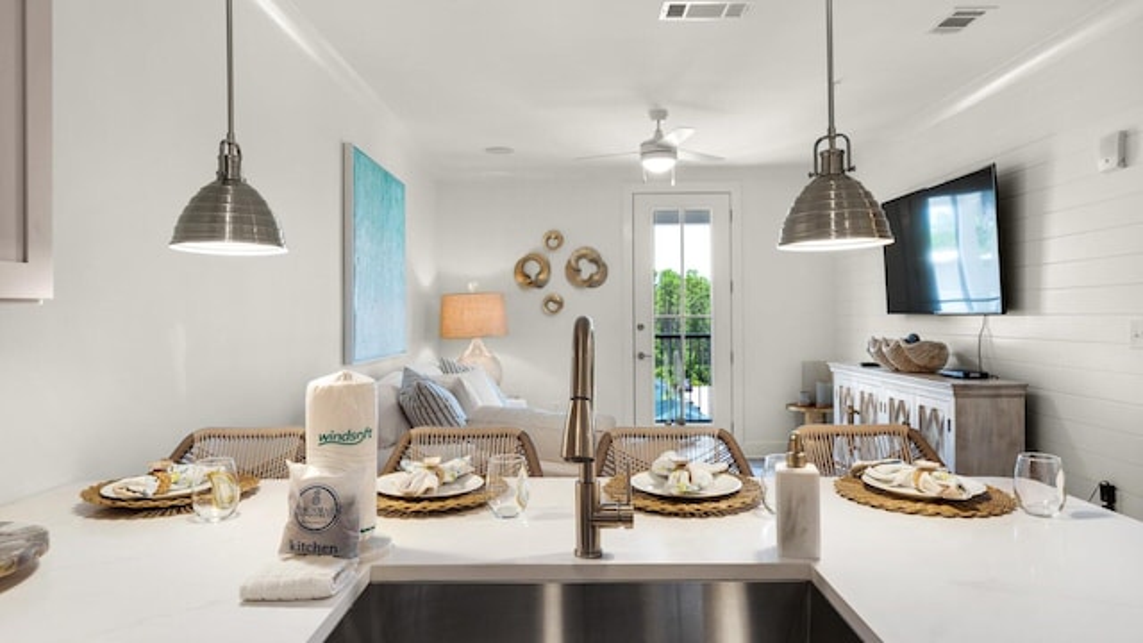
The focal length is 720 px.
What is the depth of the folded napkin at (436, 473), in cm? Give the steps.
Edge pixels: (401, 484), (473, 471)
Real size ≈ 15.4 cm
Apparent size = sqrt((473 - 401)^2 + (484 - 471)^2) = 73 px
Distance = focal length * real size / apparent size = 720 * 15.4 / 73 = 151.9 cm
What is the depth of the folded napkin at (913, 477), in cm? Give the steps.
Edge pixels: (859, 475), (982, 485)
Real size ≈ 25.7 cm
Apparent size = sqrt((982 - 859)^2 + (485 - 475)^2) = 123 px
Distance = focal length * real size / apparent size = 720 * 25.7 / 123 = 150.4 cm
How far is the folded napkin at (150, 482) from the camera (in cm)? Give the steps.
Edge pixels: (110, 489), (196, 470)
Real size ≈ 18.1 cm
Apparent size = sqrt((196 - 110)^2 + (489 - 470)^2) = 88 px
Distance = focal length * real size / apparent size = 720 * 18.1 / 88 = 148.1 cm
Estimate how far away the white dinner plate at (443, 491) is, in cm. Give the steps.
Edge pixels: (377, 485), (484, 485)
Real size ≈ 22.4 cm
Apparent size = 484 - 377 = 107 px
Distance = focal length * real size / apparent size = 720 * 22.4 / 107 = 150.7 cm
